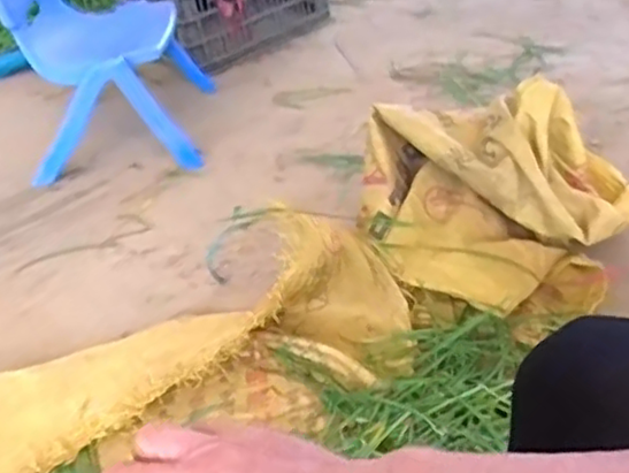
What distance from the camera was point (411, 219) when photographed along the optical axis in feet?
3.94

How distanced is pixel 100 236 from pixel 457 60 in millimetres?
980

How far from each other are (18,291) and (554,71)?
130.8 centimetres

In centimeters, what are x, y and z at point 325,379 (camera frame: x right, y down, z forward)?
(1.7, 20.5, 111.4)

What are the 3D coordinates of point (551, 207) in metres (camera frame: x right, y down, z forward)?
(0.357, -0.043, 1.138)

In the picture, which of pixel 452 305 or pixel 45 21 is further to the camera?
pixel 45 21

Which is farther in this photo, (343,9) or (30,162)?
(343,9)

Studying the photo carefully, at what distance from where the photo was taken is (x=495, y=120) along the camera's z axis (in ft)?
3.98

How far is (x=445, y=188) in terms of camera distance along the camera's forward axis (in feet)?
4.14

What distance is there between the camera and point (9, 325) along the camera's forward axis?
1.30 m

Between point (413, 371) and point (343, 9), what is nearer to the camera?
point (413, 371)

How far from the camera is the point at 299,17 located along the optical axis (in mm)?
2116

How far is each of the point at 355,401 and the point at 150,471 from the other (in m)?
0.74

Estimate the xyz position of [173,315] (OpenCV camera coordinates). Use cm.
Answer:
(-22.4, 12.5, 123.9)

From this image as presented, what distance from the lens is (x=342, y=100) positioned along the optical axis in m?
1.75

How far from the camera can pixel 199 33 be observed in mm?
1976

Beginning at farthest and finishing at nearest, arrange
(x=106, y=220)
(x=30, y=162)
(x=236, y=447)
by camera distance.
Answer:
(x=30, y=162), (x=106, y=220), (x=236, y=447)

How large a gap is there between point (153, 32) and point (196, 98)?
283 mm

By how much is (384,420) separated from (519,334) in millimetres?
261

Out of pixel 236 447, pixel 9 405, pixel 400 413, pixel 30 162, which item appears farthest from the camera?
pixel 30 162

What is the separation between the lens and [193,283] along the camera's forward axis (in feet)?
4.34

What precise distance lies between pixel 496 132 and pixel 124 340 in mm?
654

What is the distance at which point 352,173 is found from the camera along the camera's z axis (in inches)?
60.86
